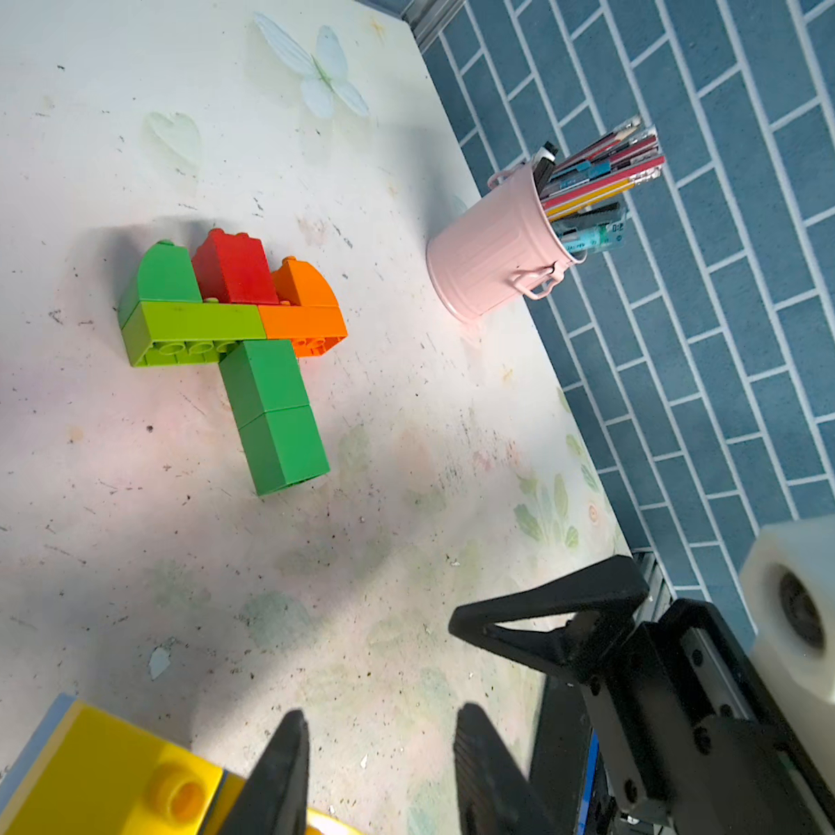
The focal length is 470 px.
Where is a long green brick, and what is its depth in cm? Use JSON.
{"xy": [261, 369], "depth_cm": 25.8}
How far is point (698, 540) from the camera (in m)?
0.644
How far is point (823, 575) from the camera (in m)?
0.113
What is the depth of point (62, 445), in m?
0.214
